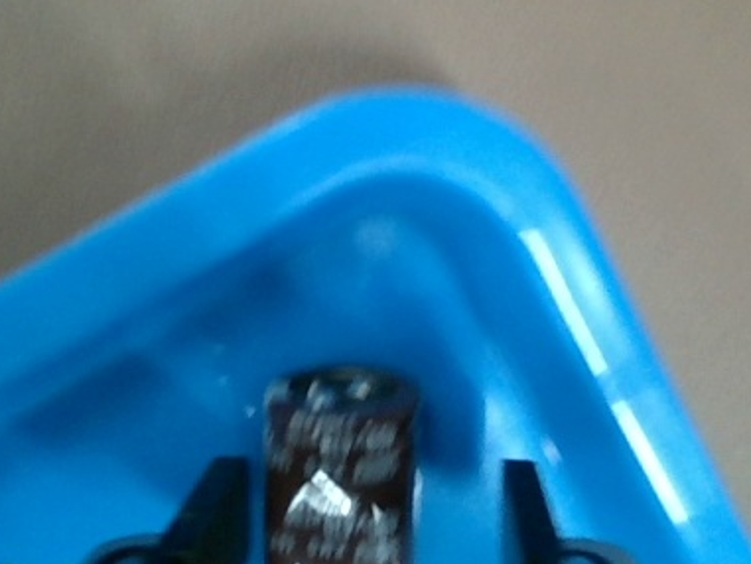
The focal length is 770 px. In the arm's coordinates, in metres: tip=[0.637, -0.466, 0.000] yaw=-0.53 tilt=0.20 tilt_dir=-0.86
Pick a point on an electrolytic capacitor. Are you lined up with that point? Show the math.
Electrolytic capacitor: pixel (345, 525)
Going straight down, the gripper lands at: (372, 525)
Gap right in the image ≈ -0.008 m
Gap up in the image ≈ 0.017 m
Image right, in the arm's axes = (cos(yaw), sin(yaw)) = (cos(-0.53), sin(-0.53)) = (0.863, -0.506)
Image up, in the arm's axes = (-sin(yaw), cos(yaw)) = (0.506, 0.863)
Move = gap right × image right + gap up × image up = -0.008 × (0.863, -0.506) + 0.017 × (0.506, 0.863) = (0.002, 0.019) m
New position = tip + move = (0.637, -0.466) + (0.002, 0.019) = (0.639, -0.447) m
Distance to move = √(0.002² + 0.019²) = 0.019 m
Lined up (within 0.02 m)? 0.019 < 0.02, so yes
